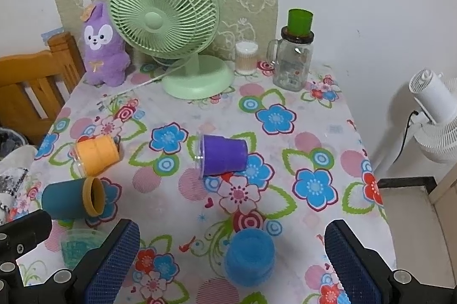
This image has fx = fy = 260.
If I exchange the positions of the orange cup near x=95, y=153 and the purple cup near x=223, y=154, which way does the purple cup near x=223, y=154 travel in this photo, right or left?
left

If you kept only the pixel columns with index above width / 2, would the orange cup near x=95, y=153 still be visible?
no

